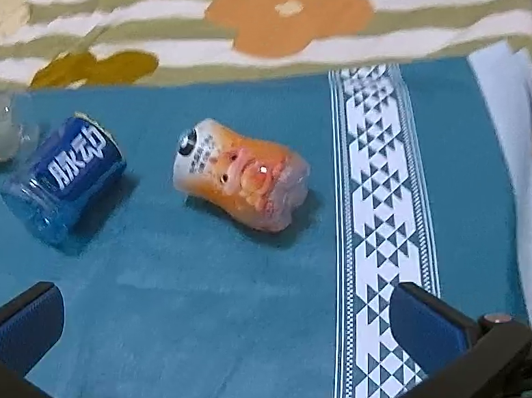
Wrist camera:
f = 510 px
[request] In terms of width, is the orange cartoon cup at (x=243, y=183) smaller than 4cm? True or false?
[reply] false
[request] To get to the teal cloth at (x=215, y=265), does the orange cartoon cup at (x=243, y=183) need to travel up or down in the frame?
[reply] down
[request] Seen from the wrist camera, is moving the blue cup at (x=64, y=179) toward the orange cartoon cup at (x=243, y=183) a move to the right or to the left?
[reply] right
[request] With fingers that open to 3.2cm, is the blue cup at (x=64, y=179) narrow enough for the gripper to close around it? True or false?
[reply] false
